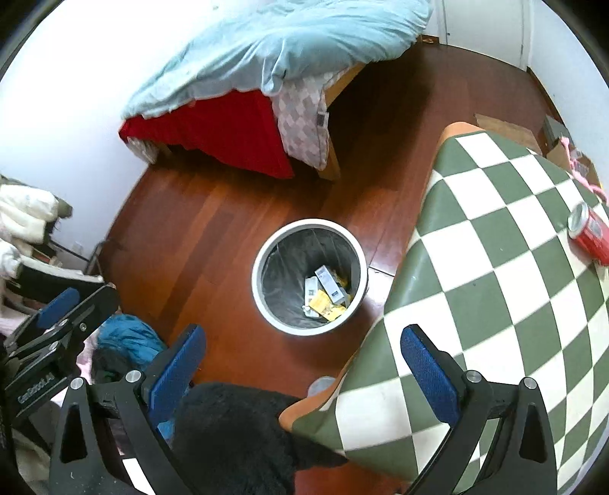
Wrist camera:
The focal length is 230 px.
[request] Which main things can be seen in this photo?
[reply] A bed, a trash bin with some litter in it, a table with a checkered cloth, a red can, piles of fabric and two black grippers with blue pads are in view.
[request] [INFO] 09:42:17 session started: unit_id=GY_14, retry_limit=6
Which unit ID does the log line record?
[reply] GY_14
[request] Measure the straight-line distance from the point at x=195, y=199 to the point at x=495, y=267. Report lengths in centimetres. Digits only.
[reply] 124.5
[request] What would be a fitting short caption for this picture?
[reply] Robot grippers near a bedroom trash bin
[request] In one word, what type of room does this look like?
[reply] Bedroom
